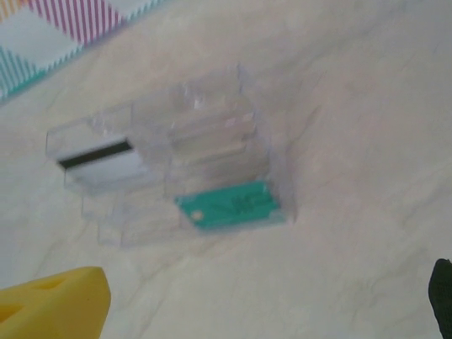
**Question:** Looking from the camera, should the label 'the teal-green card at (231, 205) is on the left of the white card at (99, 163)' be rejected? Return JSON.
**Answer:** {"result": "yes"}

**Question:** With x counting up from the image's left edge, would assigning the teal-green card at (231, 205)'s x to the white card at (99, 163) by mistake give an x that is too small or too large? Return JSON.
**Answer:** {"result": "too large"}

